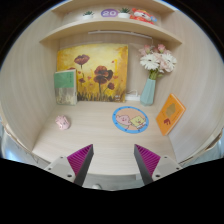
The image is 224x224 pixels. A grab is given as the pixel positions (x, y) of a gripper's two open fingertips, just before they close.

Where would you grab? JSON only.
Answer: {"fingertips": [[57, 127], [68, 119]]}

